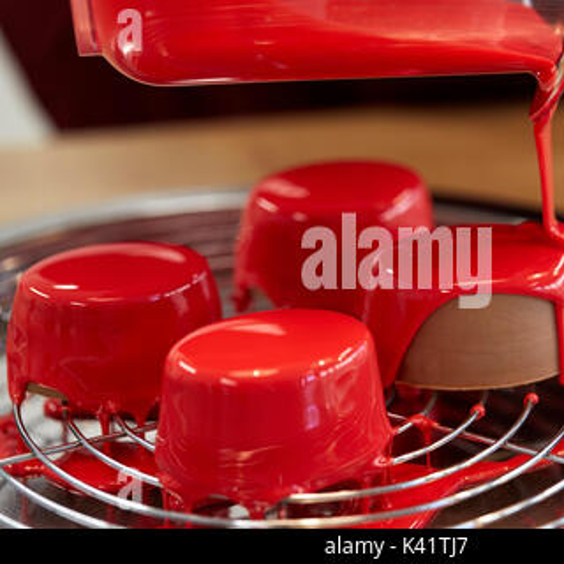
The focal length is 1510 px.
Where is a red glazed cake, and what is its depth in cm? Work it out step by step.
Pixel: (270, 408)
Edges: (157, 443), (379, 378)
Size in the image = sqrt((379 - 157)^2 + (443 - 378)^2) = 231 px
Real size ≈ 7.3 cm
Depth = focal length * real size / size in the image = 1510 * 7.3 / 231 = 47.7 cm
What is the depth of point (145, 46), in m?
0.47
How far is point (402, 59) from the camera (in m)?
0.47
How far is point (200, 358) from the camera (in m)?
0.48
